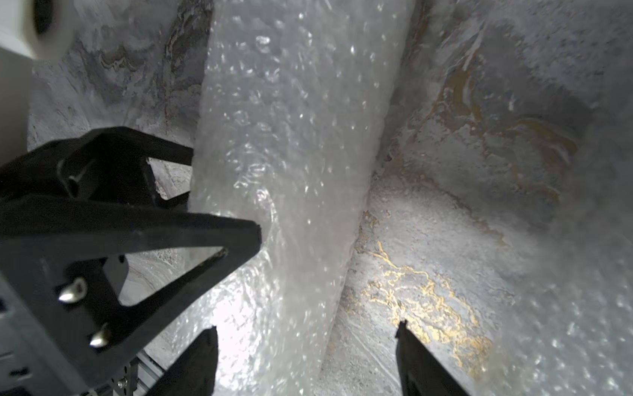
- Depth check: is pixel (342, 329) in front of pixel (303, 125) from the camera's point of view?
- No.
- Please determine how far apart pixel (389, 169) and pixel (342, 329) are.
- 11.5cm.
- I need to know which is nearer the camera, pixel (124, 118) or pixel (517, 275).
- Pixel (517, 275).
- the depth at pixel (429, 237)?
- 15.8cm.
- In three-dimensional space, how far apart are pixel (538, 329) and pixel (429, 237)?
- 6.9cm.
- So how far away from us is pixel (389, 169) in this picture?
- 16.4cm.
